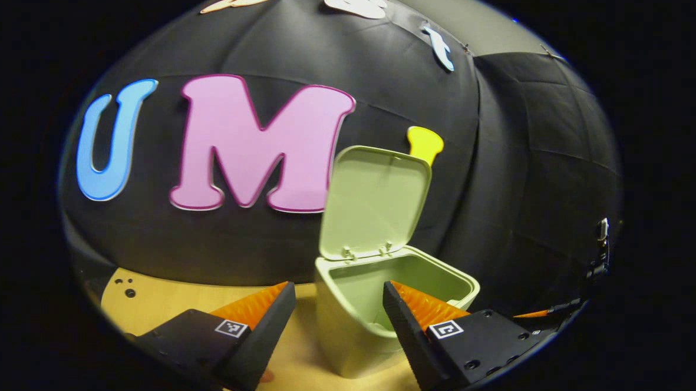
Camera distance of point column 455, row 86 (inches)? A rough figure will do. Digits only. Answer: 22
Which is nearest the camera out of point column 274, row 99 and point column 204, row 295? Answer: point column 274, row 99
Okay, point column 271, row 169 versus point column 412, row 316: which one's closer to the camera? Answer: point column 412, row 316
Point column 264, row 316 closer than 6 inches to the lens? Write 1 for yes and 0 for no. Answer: 1
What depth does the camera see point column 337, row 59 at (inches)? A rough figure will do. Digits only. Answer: 13
